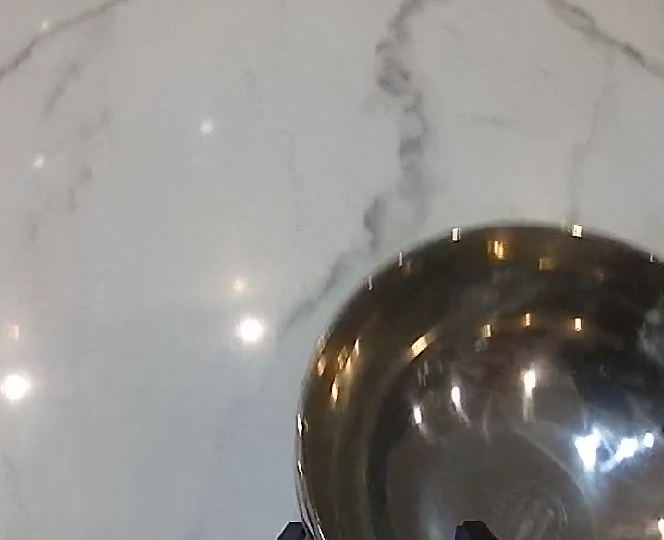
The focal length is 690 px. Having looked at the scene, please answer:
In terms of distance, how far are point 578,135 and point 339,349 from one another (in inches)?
8.55

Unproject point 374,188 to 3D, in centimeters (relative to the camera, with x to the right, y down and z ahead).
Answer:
(1.7, -3.4, 28.7)

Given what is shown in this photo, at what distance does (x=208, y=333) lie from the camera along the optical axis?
24.1 cm

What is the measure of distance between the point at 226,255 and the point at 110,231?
0.168 feet

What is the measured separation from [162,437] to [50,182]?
13.9cm

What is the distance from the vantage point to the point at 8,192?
0.287m

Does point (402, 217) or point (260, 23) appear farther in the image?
point (260, 23)

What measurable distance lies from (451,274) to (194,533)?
0.356ft

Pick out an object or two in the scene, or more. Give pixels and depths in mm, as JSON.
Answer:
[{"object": "bowl", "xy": [552, 444], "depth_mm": 166}, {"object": "white marble table", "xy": [99, 203], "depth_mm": 281}]

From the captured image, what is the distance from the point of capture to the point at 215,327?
0.242 metres

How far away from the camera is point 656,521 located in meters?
0.155

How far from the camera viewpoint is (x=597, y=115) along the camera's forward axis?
329mm

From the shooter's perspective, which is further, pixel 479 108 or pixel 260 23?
pixel 260 23

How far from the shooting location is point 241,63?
0.344 metres

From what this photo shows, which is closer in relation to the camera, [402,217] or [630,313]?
[630,313]

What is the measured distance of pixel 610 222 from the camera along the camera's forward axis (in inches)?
11.06

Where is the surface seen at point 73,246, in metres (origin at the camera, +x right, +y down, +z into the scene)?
(-0.104, -0.012, 0.266)

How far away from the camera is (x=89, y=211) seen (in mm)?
278
